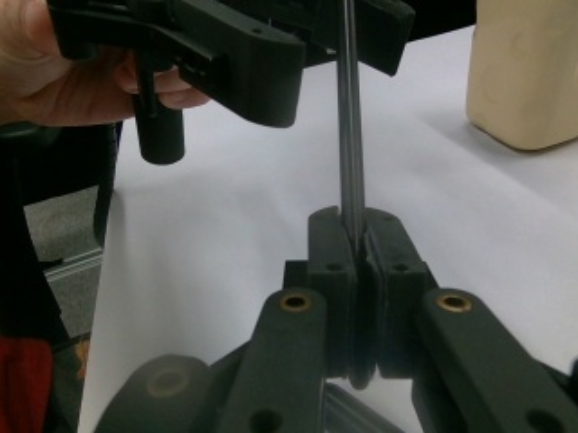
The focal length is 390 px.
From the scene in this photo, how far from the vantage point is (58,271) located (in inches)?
53.04

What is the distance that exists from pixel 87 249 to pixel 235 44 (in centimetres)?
150.5

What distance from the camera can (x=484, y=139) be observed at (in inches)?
12.00

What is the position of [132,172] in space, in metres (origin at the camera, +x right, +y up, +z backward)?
(-0.140, 0.040, -0.362)

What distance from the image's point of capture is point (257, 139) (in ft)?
1.218

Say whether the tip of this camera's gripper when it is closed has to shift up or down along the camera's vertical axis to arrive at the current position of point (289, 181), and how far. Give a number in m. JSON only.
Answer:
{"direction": "up", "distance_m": 0.034}

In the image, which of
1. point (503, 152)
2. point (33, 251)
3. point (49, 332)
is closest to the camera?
point (503, 152)

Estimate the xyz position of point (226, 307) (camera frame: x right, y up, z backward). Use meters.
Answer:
(-0.034, -0.050, -0.219)

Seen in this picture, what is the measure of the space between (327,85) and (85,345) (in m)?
0.353

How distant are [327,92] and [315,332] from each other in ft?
1.313

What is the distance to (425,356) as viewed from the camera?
0.071 metres

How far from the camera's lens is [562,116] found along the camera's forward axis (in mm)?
259

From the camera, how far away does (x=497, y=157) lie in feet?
0.929

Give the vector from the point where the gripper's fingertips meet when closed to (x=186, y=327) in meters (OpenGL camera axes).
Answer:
(-0.071, -0.053, -0.102)

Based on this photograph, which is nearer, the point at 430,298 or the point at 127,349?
the point at 430,298

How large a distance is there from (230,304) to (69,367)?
177 millimetres

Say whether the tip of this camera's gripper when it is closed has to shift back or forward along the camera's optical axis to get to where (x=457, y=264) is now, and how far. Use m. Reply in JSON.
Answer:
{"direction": "forward", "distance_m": 0.101}

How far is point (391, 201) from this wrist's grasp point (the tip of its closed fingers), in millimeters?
165

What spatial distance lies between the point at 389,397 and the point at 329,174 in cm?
17.9

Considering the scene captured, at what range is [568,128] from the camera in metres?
0.268

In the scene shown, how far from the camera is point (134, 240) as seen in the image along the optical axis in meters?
0.281

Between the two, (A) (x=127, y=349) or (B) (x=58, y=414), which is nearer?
(A) (x=127, y=349)

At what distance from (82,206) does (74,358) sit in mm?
1506

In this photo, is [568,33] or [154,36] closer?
[154,36]

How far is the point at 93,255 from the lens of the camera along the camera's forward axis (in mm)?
1381

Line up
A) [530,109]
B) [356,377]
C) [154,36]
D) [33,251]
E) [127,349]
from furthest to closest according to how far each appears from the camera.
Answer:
[33,251]
[530,109]
[127,349]
[154,36]
[356,377]

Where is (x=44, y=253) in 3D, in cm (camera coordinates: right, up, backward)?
(-87.6, -13.3, -146.4)
